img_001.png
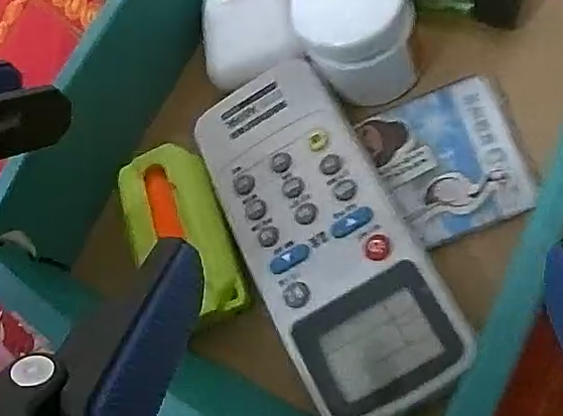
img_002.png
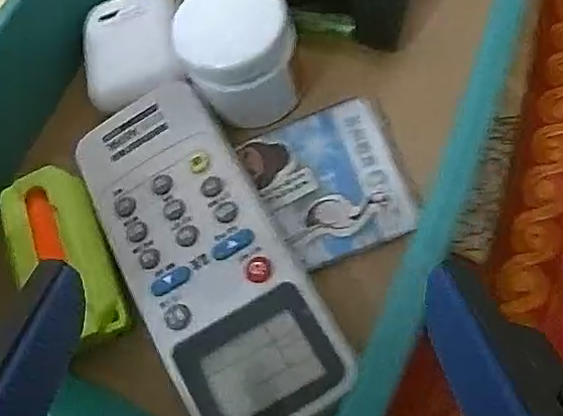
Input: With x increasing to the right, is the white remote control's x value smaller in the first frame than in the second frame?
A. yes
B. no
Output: B
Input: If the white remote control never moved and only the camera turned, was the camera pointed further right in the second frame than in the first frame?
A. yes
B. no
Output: A
